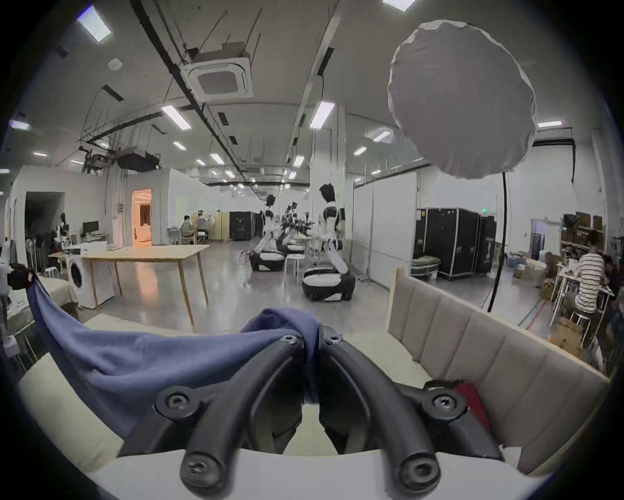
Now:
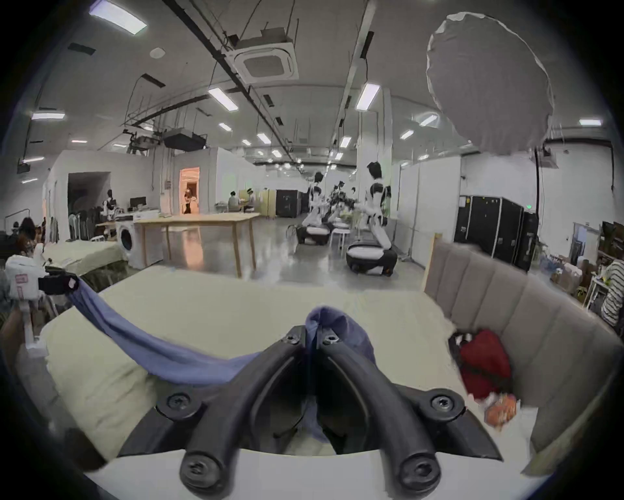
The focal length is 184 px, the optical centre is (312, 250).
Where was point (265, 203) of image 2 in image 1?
[218, 226]
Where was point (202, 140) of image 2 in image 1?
[156, 160]
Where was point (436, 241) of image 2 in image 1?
[398, 276]
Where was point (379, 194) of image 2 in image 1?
[333, 219]
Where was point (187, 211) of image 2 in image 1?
[138, 238]
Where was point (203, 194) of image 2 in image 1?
[155, 217]
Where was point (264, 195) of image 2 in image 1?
[217, 218]
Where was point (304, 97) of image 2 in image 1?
[258, 115]
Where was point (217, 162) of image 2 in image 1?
[169, 183]
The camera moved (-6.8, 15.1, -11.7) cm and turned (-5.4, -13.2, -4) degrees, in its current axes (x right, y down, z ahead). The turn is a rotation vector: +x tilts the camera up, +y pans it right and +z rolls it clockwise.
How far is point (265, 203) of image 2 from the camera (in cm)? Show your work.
Same point in image 1: (218, 226)
Lens distortion: too large to triangulate
Depth by eye ~ 766.5 cm
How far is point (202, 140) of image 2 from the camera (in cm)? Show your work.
Same point in image 1: (156, 160)
Lens distortion: too large to triangulate
Depth by eye ~ 542.3 cm
